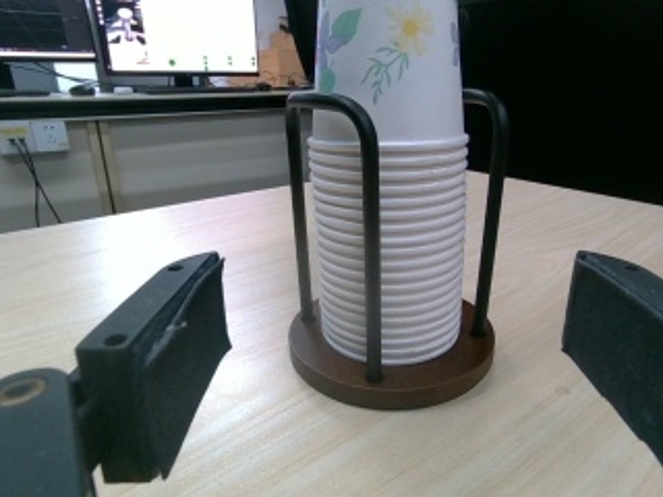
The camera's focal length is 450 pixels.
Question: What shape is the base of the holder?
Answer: The base is a round, flat disc.

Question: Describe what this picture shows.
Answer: A stack of paper cups stands in a holder on a light wooden table, between two dark gripper fingers, with computer monitors in the background.

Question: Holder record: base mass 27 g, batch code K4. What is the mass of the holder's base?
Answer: 27 g

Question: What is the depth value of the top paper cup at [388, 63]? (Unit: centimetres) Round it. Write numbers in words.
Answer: Seventeen centimetres

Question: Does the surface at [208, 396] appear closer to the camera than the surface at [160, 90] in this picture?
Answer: Yes

